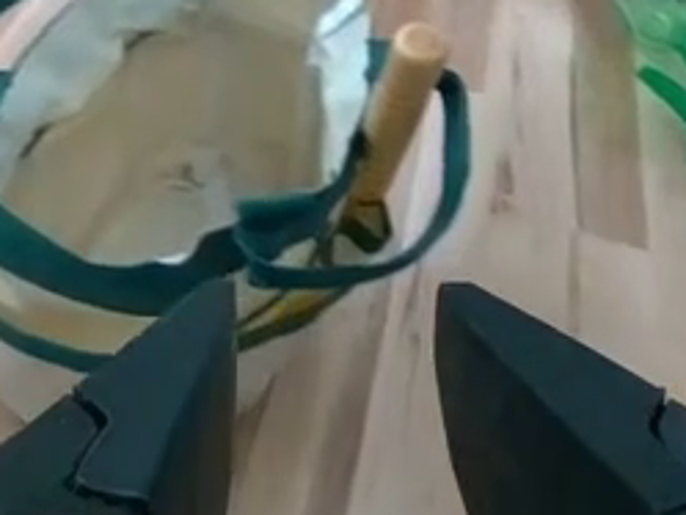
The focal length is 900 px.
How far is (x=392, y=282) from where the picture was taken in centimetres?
46.5

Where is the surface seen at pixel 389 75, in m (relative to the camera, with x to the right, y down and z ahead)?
(0.014, -0.057, 0.276)

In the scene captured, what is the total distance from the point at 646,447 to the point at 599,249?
17.82 inches

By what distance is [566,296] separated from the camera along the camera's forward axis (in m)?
0.479

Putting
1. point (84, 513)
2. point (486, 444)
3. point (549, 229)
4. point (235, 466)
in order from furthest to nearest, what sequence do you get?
point (549, 229)
point (235, 466)
point (486, 444)
point (84, 513)

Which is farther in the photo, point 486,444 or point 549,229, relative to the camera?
point 549,229

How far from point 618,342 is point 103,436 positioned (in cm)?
42.9

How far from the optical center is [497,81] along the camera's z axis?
591 millimetres

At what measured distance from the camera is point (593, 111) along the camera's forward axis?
1.921 ft

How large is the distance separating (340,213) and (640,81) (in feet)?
1.214

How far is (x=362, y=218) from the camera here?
33.9 cm

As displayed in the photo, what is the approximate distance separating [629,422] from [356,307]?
0.378 m

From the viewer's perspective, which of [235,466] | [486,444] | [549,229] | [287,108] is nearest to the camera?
[486,444]

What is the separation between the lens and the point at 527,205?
0.519m

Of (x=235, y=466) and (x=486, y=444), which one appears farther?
(x=235, y=466)

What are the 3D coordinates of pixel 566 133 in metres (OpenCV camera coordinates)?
(0.137, -0.078, 0.566)

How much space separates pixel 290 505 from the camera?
0.378 m

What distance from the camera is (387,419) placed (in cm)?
41.3

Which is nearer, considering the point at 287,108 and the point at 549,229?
the point at 287,108

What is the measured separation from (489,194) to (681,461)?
458 mm

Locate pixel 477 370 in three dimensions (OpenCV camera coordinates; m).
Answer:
(0.013, 0.011, 0.091)

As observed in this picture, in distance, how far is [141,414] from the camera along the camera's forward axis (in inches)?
2.80

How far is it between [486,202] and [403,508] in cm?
19.5
